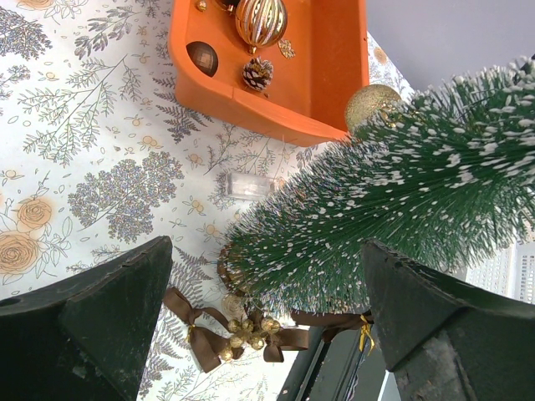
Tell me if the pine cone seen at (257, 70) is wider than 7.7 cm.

No.

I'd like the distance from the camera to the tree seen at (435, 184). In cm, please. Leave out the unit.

14.3

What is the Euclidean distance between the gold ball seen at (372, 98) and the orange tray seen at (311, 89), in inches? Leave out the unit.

14.2

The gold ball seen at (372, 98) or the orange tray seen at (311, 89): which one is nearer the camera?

gold ball

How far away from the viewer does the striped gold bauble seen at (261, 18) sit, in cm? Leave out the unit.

44.7

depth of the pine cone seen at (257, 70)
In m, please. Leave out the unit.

0.451

